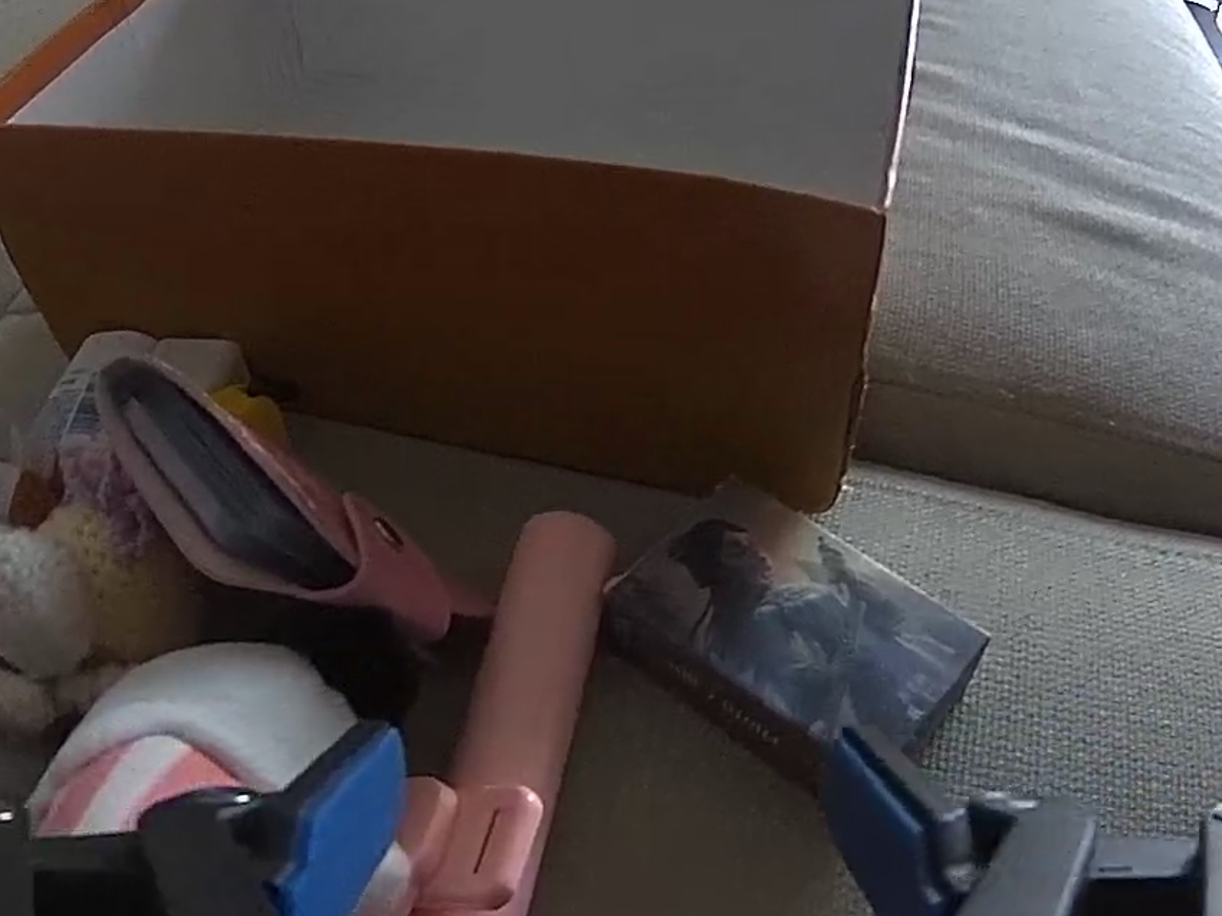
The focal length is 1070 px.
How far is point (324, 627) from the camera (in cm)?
22.9
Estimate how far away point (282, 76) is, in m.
0.469
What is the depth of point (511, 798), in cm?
22.2
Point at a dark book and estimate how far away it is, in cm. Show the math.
Position in the image: (779, 643)
Opposite edges: (648, 550), (936, 734)
Size in pixels = sqrt((936 - 648)**2 + (734 - 550)**2) = 342 px
True size ~ 8.7 cm
Distance from the camera = focal length * true size / size in pixels = 1070 * 8.7 / 342 = 27.2 cm
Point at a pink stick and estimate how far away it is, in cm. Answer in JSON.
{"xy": [542, 655], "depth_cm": 25.2}
